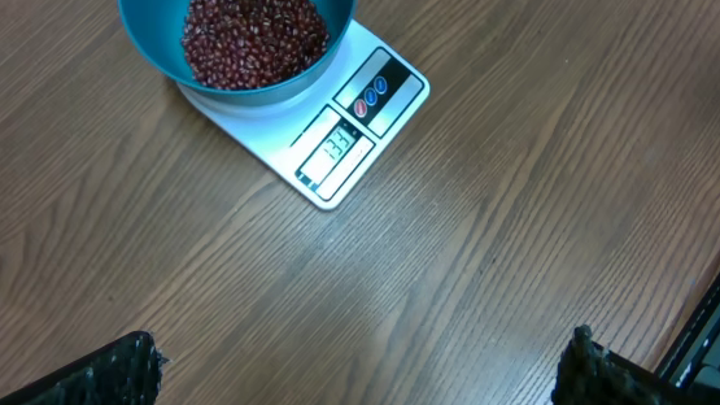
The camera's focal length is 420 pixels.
[INFO] the white scale at (389, 108) distance from viewpoint: 37.5 centimetres
[INFO] the spot at (537, 98) range from camera: 40.3 centimetres
[INFO] the beans at (253, 31) z distance from camera: 34.0 centimetres
[INFO] the spot at (448, 64)-the blue bowl at (144, 31) closer to camera: the blue bowl at (144, 31)
[INFO] true distance the blue bowl at (144, 31) to the white scale at (389, 108): 19.9 centimetres
[INFO] viewer distance to the spot at (625, 161): 39.4 centimetres
